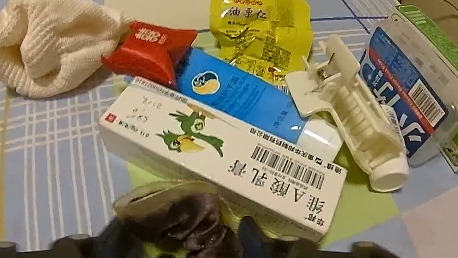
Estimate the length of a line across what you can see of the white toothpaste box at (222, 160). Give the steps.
Physical span ~ 12.3 cm
Edges: (108, 108), (334, 212)
Apparent span = sqrt((334 - 108)**2 + (212 - 108)**2) = 249 px
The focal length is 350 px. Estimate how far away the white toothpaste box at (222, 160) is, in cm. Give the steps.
Distance from the camera = focal length * physical span / apparent span = 350 * 12.3 / 249 = 17.3 cm
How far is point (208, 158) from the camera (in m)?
0.162
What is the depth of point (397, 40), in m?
0.181
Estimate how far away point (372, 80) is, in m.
0.206
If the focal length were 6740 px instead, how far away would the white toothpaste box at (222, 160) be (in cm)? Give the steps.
Distance from the camera = focal length * physical span / apparent span = 6740 * 12.3 / 249 = 332.9 cm
